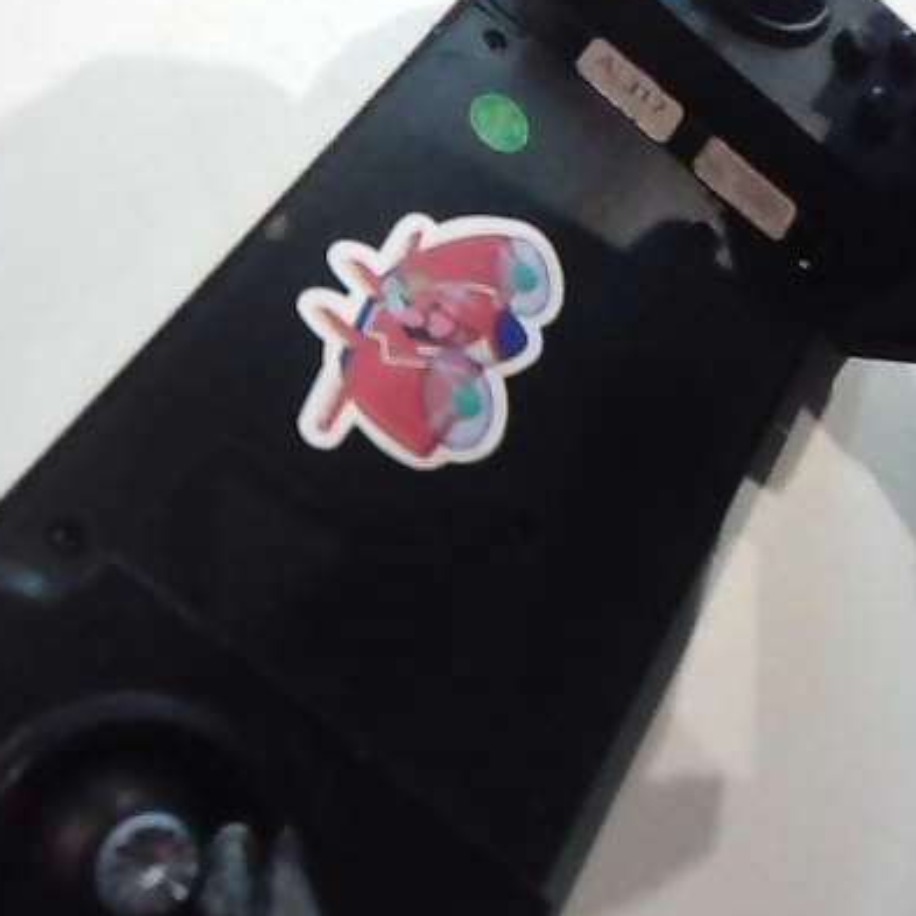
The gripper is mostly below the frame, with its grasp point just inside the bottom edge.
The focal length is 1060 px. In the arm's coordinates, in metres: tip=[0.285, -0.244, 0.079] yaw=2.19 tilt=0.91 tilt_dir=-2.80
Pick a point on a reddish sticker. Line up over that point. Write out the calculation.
Reddish sticker: at (441, 313)
Going straight down, the gripper lands at: (153, 865)
Error right in the image ≈ 0.027 m
Error up in the image ≈ 0.073 m
Image right, in the arm's axes = (cos(yaw), sin(yaw)) = (cos(2.19), sin(2.19)) = (-0.580, 0.814)
Image up, in the arm's axes = (-sin(yaw), cos(yaw)) = (-0.814, -0.580)
Move = error right × image right + error up × image up = 0.027 × (-0.580, 0.814) + 0.073 × (-0.814, -0.580) = (-0.075, -0.020) m
Goal = tip + move = (0.285, -0.244) + (-0.075, -0.020) = (0.210, -0.264) m
Distance to move = √((-0.075)² + (-0.020)²) = 0.078 m
Lined up before the move (within 0.02 m)? 0.078 ≥ 0.02, so no
